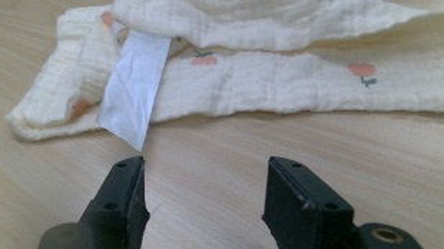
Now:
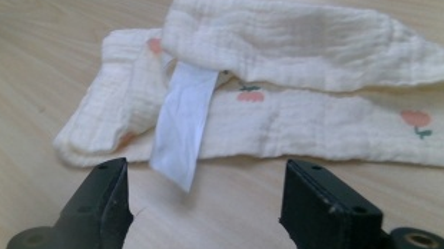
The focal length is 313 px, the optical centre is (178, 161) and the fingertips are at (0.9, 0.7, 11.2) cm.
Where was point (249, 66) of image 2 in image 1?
[202, 32]
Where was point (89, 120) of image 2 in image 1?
[43, 94]
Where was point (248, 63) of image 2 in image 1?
[201, 30]
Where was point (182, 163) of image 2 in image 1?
[133, 124]
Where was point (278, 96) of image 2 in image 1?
[231, 59]
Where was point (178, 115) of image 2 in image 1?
[130, 80]
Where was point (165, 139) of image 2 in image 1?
[115, 100]
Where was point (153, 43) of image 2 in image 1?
[107, 17]
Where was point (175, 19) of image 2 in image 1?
out of view
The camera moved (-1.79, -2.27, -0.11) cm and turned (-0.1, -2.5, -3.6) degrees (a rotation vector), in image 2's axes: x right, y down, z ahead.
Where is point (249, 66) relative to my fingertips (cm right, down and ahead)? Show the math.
In image 1: (202, 32)
Lens distortion: small
With the camera's turn undone = (202, 32) rotated by (0.1, 2.5, 3.6) degrees = (224, 33)
Disparity in y = 33 − 66 = -33 px
Pixels from centre = 33 − 161 = -128 px
Depth = (focal length × move down − pixels from centre × move ahead) ÷ disparity = (313 × (-2.27) − (-128) × (-0.11)) ÷ (-33) = (-710.51 − 14.08) ÷ (-33) = -724.59 ÷ (-33) = 22.0 cm
Right of the camera = (x − centre x) × depth ÷ focal length = (249 − 178) × 22.0 ÷ 313 = 5.0 cm
Down from the camera = (y − centre y) × depth ÷ focal length = (66 − 161) × 22.0 ÷ 313 = -6.7 cm
From the fingertips = (right, down, depth) − fingertips = (5.0, -6.7, 22.0) − (0.9, 0.7, 11.2) = (4.1, -7.4, 10.8) cm
If I closed now, would that point be between the fingertips? no
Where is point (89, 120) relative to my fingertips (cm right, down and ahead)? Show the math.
In image 1: (43, 94)
Lens distortion: small
With the camera's turn undone = (43, 94) rotated by (0.1, 2.5, 3.6) degrees = (63, 87)
Disparity in y = 87 − 120 = -33 px
Pixels from centre = 87 − 161 = -74 px
Depth = (focal length × move down − pixels from centre × move ahead) ÷ disparity = (313 × (-2.27) − (-74) × (-0.11)) ÷ (-33) = (-710.51 − 8.14) ÷ (-33) = -718.65 ÷ (-33) = 21.8 cm
Right of the camera = (x − centre x) × depth ÷ focal length = (89 − 178) × 21.8 ÷ 313 = -6.2 cm
Down from the camera = (y − centre y) × depth ÷ focal length = (120 − 161) × 21.8 ÷ 313 = -2.9 cm
From the fingertips = (right, down, depth) − fingertips = (-6.2, -2.9, 21.8) − (0.9, 0.7, 11.2) = (-7.1, -3.6, 10.6) cm
If I closed now, would that point be between the fingertips? no
